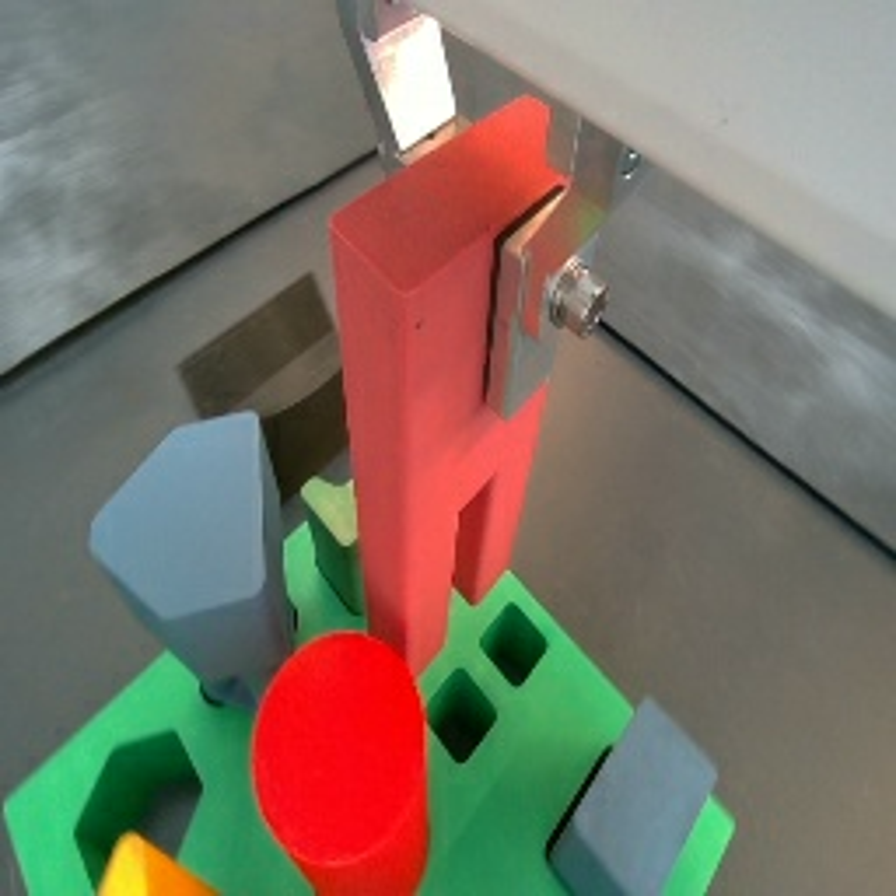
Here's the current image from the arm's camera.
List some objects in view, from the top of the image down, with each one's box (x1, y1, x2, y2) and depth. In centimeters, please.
gray hexagonal block: [91, 413, 290, 707], 18.8 cm
green board with holes: [4, 525, 735, 896], 26.0 cm
red cylinder: [252, 634, 427, 896], 15.6 cm
gray hexagonal block: [550, 700, 718, 896], 19.1 cm

